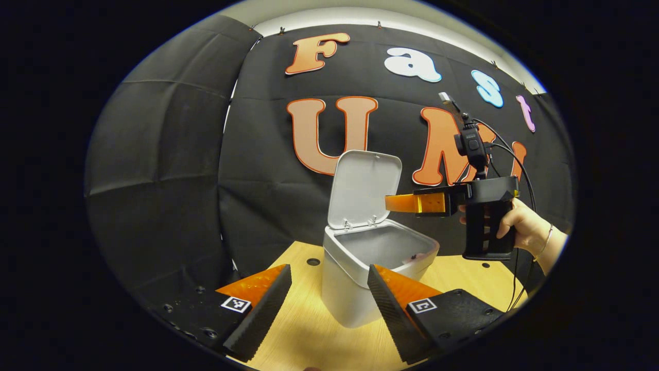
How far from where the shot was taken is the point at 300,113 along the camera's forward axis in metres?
0.602

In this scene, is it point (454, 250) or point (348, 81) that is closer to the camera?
point (348, 81)

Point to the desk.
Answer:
(309, 335)

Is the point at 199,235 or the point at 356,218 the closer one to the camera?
the point at 356,218

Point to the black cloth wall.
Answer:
(165,170)

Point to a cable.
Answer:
[525, 173]

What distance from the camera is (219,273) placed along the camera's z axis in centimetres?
61.8

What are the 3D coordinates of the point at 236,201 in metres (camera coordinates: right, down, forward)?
(-0.442, 0.067, 0.695)

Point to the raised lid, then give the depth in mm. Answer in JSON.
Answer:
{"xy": [364, 188], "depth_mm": 430}

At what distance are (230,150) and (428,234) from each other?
999 mm

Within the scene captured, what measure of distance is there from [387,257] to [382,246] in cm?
5.5

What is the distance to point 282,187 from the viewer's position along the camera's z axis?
695mm

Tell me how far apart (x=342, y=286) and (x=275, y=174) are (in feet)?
1.816

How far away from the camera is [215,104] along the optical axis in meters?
0.508

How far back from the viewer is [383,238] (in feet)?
1.687

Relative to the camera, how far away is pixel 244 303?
0.209 feet

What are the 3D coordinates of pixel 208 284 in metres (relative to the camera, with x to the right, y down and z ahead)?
(-0.609, 0.547, 0.515)

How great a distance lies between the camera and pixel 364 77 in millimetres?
520

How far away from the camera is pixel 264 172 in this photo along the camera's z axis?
67.7 cm

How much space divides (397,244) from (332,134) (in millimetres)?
502

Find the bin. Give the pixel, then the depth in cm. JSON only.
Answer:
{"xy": [356, 278], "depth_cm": 26.4}
